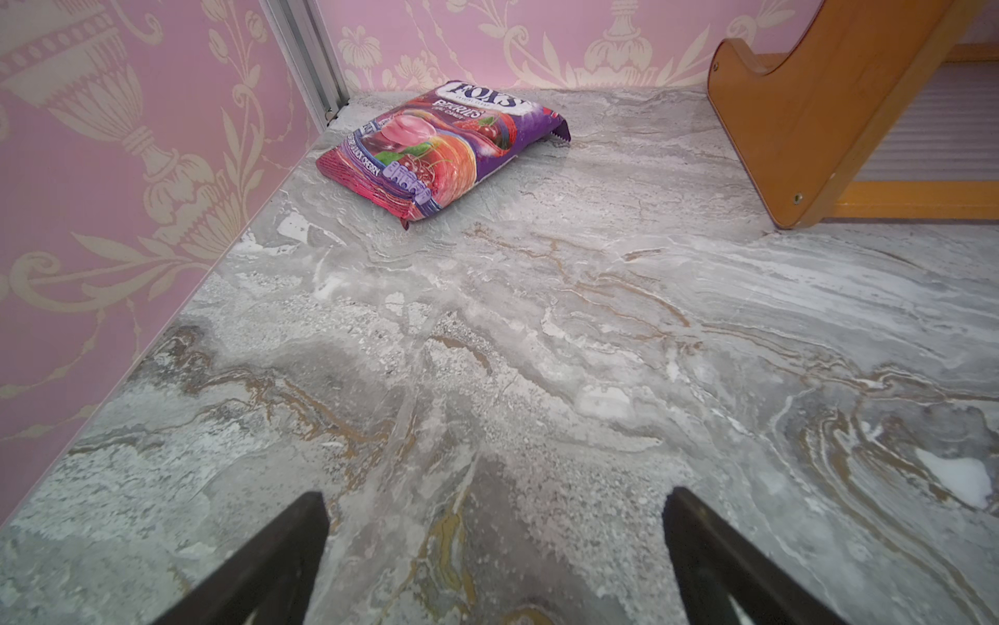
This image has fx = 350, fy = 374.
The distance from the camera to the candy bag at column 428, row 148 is 233 mm.
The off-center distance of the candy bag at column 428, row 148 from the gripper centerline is 44 mm left.
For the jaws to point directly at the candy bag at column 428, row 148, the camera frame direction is up.
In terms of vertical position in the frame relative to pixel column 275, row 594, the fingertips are further up.
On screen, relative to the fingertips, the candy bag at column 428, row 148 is higher.
